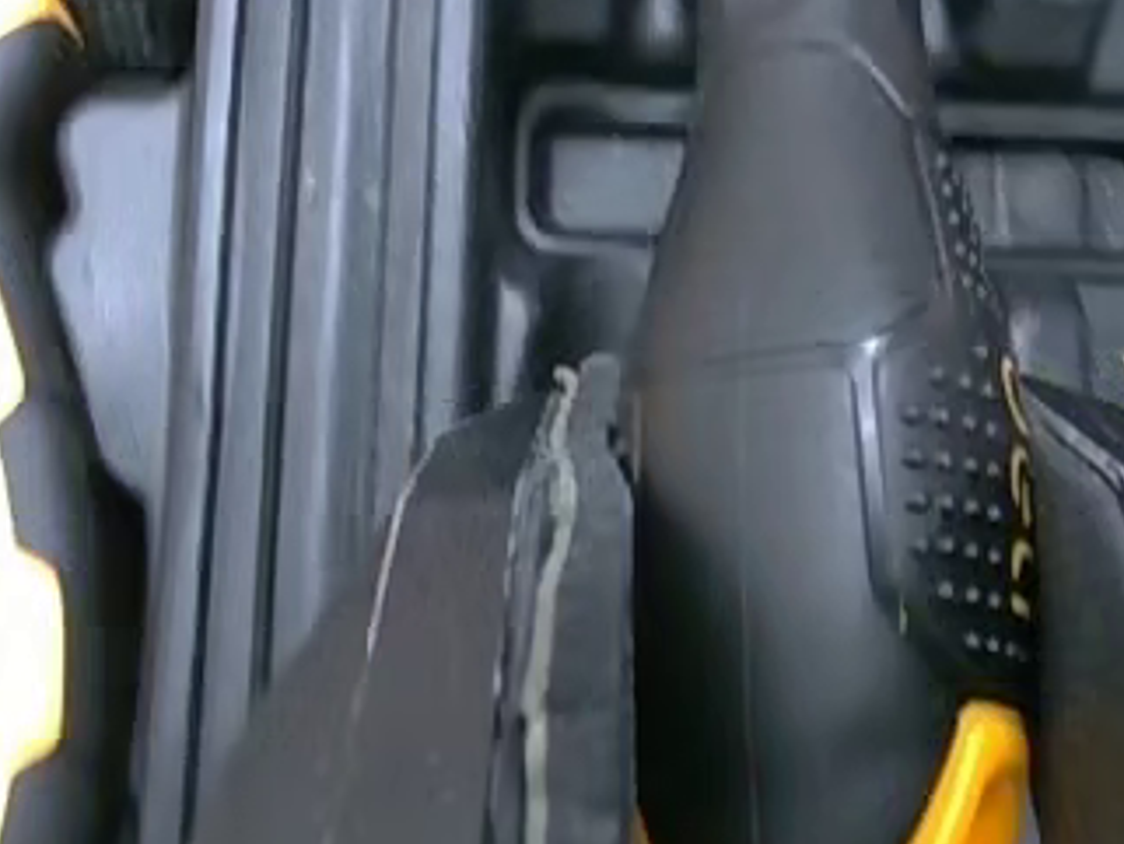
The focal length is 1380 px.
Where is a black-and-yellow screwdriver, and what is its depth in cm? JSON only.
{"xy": [807, 379], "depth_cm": 8.2}
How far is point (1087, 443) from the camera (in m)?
0.08
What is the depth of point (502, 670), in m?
0.06
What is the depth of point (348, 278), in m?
0.12
